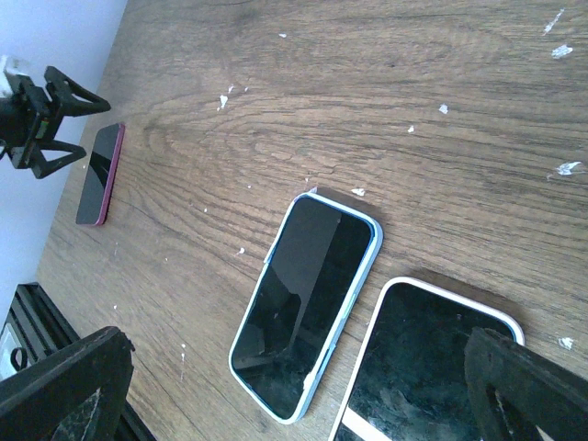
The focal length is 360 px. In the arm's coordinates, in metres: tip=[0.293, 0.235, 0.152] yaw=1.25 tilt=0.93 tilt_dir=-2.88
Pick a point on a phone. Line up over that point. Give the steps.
Phone: at (327, 243)
Spot straight below the gripper: (437, 339)
Gap right in the picture ≈ -0.064 m
Gap up in the picture ≈ 0.061 m
Picture right, in the arm's axes = (cos(yaw), sin(yaw)) = (cos(1.25), sin(1.25)) = (0.315, 0.949)
Picture up, in the arm's axes = (-sin(yaw), cos(yaw)) = (-0.949, 0.315)
Move = gap right × picture right + gap up × picture up = -0.064 × (0.315, 0.949) + 0.061 × (-0.949, 0.315) = (-0.078, -0.042) m
Target = tip + move = (0.293, 0.235) + (-0.078, -0.042) = (0.215, 0.193) m
Length of the move = √((-0.078)² + (-0.042)²) = 0.089 m
Already lined up (within 0.02 m)? 0.089 ≥ 0.02, so no
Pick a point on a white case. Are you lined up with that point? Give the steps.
White case: at (310, 381)
Spot straight below the gripper: (437, 339)
Gap right in the picture ≈ -0.083 m
Gap up in the picture ≈ -0.027 m
Picture right, in the arm's axes = (cos(yaw), sin(yaw)) = (cos(1.25), sin(1.25)) = (0.315, 0.949)
Picture up, in the arm's axes = (-sin(yaw), cos(yaw)) = (-0.949, 0.315)
Move = gap right × picture right + gap up × picture up = -0.083 × (0.315, 0.949) + (-0.027) × (-0.949, 0.315) = (-0.001, -0.087) m
Target = tip + move = (0.293, 0.235) + (-0.001, -0.087) = (0.292, 0.148) m
Length of the move = √((-0.001)² + (-0.087)²) = 0.087 m
Lined up (within 0.02 m)? 0.087 ≥ 0.02, so no
